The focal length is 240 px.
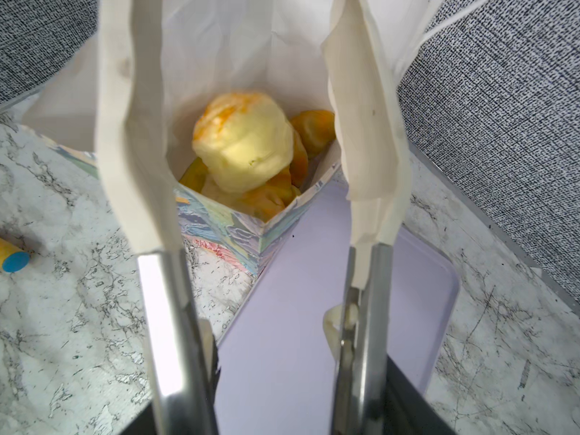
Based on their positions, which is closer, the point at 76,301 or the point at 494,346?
the point at 76,301

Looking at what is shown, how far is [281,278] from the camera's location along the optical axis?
0.354 m

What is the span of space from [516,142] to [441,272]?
0.706 ft

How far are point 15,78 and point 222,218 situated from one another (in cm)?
54.1

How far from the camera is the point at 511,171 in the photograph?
1.287 ft

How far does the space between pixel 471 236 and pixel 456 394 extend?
0.231 meters

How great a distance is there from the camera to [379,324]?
0.230 ft

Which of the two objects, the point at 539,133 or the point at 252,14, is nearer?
the point at 252,14

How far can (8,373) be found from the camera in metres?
0.286

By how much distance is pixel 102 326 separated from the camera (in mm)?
311

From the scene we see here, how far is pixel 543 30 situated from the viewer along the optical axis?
276 mm

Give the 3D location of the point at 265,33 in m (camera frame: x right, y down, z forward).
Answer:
(-0.024, -0.175, 0.241)

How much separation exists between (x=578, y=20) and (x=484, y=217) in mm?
289

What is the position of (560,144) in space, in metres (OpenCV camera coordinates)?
(0.369, -0.094, 0.329)

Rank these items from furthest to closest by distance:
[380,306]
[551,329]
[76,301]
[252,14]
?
[551,329] > [76,301] > [252,14] > [380,306]

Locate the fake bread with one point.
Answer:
[243, 147]

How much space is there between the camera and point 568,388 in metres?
0.384

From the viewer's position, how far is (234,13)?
0.609ft
